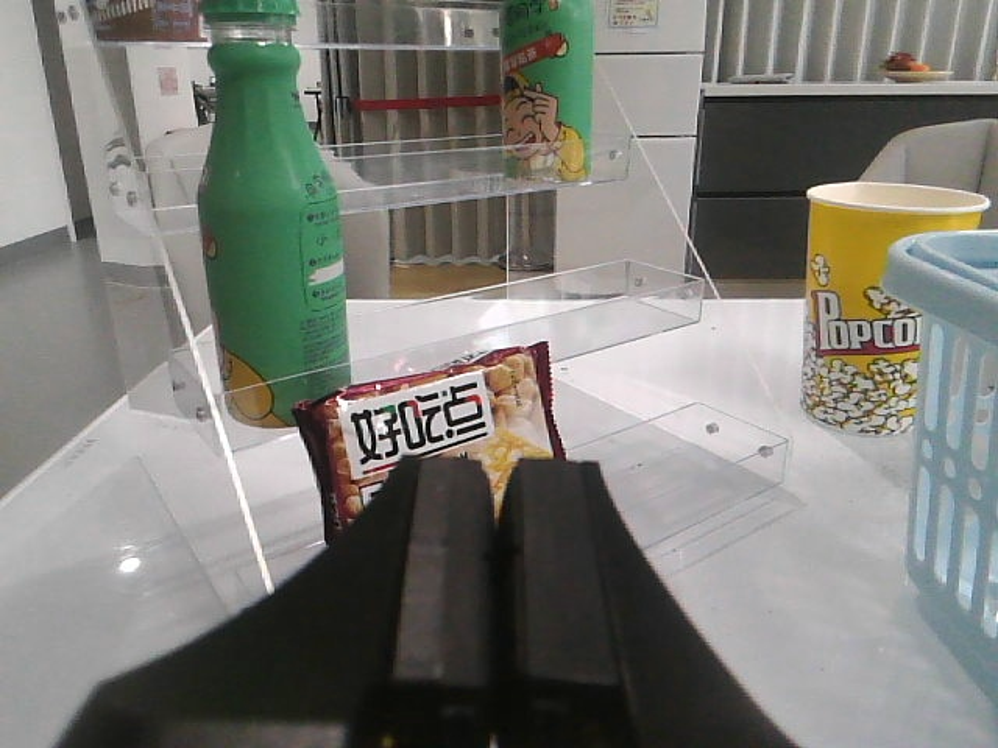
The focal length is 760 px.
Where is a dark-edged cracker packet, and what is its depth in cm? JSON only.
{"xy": [438, 429], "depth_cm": 37.5}
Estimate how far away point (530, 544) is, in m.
0.089
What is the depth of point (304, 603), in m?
0.075
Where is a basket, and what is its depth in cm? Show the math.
Position in the image: (951, 405)
Edges: (941, 232), (941, 633)
Size in pixels = 633 - 232 = 401 px
Actual size ~ 19.8 cm
Distance from the camera = focal length * actual size / size in pixels = 760 * 19.8 / 401 = 37.5 cm
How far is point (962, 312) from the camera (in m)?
0.304
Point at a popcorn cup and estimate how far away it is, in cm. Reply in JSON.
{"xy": [866, 328], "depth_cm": 55.6}
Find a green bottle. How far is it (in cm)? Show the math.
Position in the image: (278, 251)
Edges: (198, 218), (339, 204)
Size in pixels = sqrt((339 - 198)**2 + (218 - 204)**2) = 142 px
Actual size ~ 6.5 cm
Distance from the camera = focal length * actual size / size in pixels = 760 * 6.5 / 142 = 34.8 cm
